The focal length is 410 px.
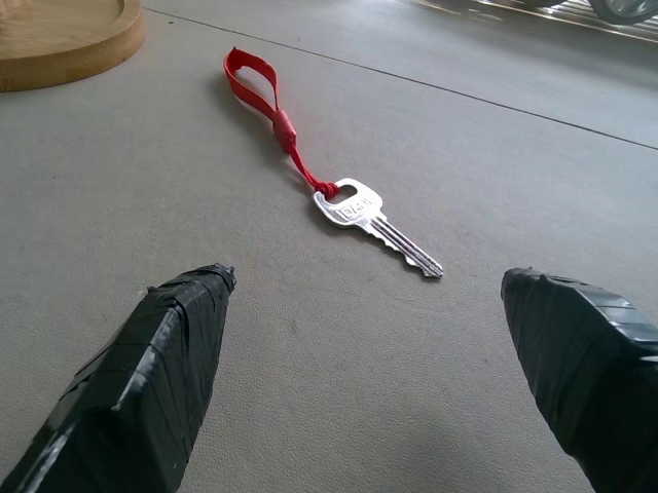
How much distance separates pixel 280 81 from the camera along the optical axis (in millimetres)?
207

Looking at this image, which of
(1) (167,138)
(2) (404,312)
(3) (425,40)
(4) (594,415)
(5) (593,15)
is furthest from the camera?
(5) (593,15)

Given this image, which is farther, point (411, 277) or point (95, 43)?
point (95, 43)

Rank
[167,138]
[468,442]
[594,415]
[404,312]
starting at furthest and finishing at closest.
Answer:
[167,138], [404,312], [468,442], [594,415]

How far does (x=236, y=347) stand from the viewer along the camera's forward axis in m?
0.11

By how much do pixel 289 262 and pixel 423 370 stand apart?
2.06 inches

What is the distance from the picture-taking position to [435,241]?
0.15 m

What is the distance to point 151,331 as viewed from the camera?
2.53 inches

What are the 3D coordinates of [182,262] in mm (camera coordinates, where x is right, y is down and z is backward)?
(-43, 5, -125)

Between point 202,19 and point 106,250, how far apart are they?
18.2 cm

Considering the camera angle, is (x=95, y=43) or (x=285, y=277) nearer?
(x=285, y=277)

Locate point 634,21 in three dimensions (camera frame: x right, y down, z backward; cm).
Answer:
(24.7, -17.9, -31.7)

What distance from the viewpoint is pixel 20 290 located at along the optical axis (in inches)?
4.34

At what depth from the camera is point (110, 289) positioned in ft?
0.38

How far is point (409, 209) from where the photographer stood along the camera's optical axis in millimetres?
157

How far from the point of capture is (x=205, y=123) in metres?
0.17

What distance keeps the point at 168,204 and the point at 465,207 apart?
113mm

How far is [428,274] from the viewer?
136mm

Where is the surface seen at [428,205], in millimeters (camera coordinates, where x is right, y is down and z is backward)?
(42, -16, -160)

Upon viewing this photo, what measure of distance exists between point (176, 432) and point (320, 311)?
60mm

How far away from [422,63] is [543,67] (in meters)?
0.09

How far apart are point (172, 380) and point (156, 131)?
0.13 metres

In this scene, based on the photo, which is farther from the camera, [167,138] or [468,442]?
[167,138]
